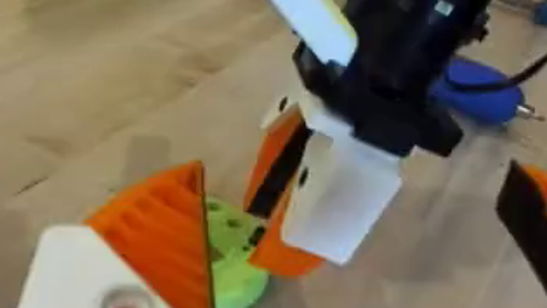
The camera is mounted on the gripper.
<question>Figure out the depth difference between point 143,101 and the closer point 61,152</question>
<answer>2.9 inches</answer>
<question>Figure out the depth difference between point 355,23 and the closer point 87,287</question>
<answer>7.5 inches</answer>
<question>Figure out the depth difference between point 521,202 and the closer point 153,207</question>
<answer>1.2 inches</answer>
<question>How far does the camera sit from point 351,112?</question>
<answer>11.2 inches</answer>
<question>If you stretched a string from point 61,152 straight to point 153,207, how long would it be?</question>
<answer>13.4 inches</answer>
